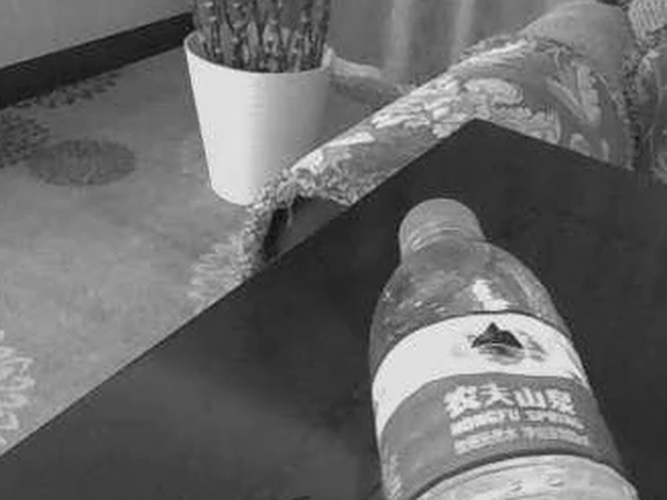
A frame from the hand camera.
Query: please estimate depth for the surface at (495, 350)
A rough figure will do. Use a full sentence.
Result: From where the picture was taken, the surface at (495, 350) is about 0.2 m away.
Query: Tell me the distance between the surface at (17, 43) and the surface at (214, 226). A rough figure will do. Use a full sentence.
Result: The 3D distance between the surface at (17, 43) and the surface at (214, 226) comes to 0.8 m.
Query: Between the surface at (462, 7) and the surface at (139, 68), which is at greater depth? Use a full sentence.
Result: Between the surface at (462, 7) and the surface at (139, 68), the greater distance from the camera belongs to the surface at (139, 68).
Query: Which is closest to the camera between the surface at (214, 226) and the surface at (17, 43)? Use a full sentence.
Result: Between the surface at (214, 226) and the surface at (17, 43), the one more in the foreground is the surface at (214, 226).
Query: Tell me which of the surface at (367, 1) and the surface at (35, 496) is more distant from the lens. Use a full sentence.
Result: Measured from the camera, the farther of the surface at (367, 1) and the surface at (35, 496) is the surface at (367, 1).
